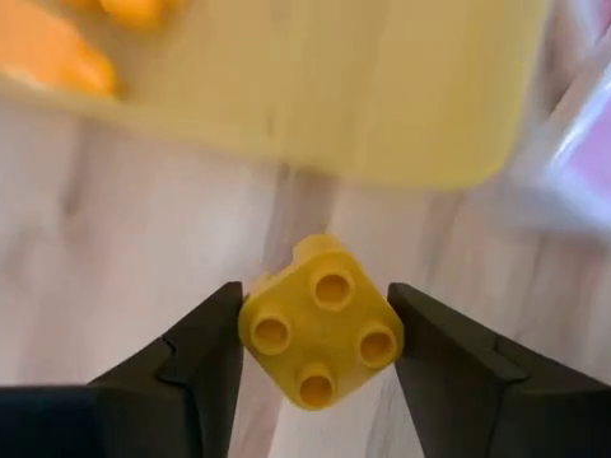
### What's the minimum gripper opening that fits around the small yellow four-stud brick near [317, 333]?
a: 0.058 metres b: 0.030 metres
b: 0.030 metres

